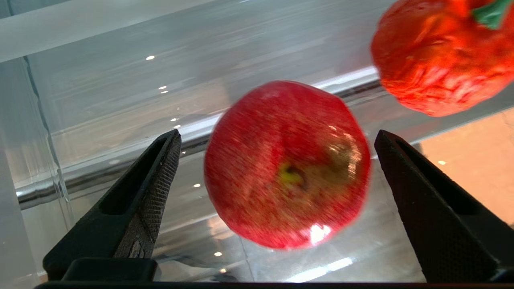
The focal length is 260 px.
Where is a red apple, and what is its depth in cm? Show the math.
Pixel: (286, 169)
Edges: (267, 246), (308, 85)
Apparent size = √((308 - 267)² + (246 - 85)²) = 166 px
Physical size ≈ 6.7 cm
Distance = focal length × physical size / apparent size = 260 × 6.7 / 166 = 10.5 cm
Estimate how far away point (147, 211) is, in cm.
8.2
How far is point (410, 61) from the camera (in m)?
0.134
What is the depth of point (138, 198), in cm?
7.6
